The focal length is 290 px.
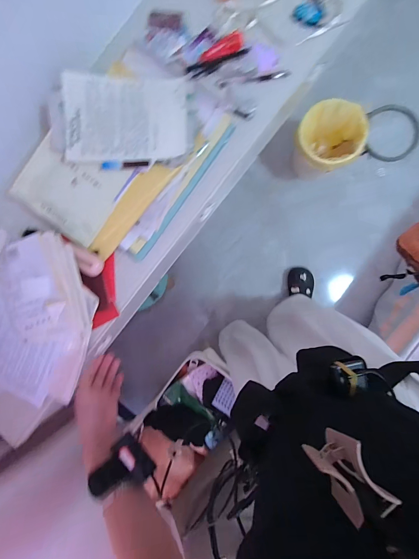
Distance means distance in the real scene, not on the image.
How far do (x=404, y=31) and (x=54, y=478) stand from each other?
7.723ft

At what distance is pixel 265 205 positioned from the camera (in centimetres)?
133.9

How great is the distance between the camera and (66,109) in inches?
22.81

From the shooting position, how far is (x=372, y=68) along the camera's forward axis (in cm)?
163.1

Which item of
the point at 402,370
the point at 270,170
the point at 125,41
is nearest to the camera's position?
the point at 402,370

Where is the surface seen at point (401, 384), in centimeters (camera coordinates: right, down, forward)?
(29.0, 15.8, 43.6)

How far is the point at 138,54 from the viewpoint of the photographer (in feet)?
2.068

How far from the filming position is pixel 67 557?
66.1 centimetres

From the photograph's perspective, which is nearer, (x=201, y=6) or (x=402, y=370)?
(x=402, y=370)

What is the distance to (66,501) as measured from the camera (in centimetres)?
69.7

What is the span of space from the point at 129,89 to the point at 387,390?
71.3 centimetres

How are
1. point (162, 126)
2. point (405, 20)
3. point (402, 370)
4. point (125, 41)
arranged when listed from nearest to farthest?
point (402, 370), point (162, 126), point (125, 41), point (405, 20)

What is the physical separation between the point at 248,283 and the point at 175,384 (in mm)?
625

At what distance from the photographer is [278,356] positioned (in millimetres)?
705

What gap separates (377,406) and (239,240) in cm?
100.5

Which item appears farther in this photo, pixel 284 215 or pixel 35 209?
pixel 284 215

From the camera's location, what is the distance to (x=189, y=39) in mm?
645

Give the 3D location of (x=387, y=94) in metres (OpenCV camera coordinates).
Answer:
(0.995, -1.039, 1.616)

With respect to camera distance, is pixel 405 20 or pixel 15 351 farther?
pixel 405 20

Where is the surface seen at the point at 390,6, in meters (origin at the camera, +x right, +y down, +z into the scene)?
(0.934, -1.412, 1.490)

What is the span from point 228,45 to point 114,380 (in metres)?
0.722

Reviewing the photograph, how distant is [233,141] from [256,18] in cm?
26.6

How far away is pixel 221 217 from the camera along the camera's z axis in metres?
1.277
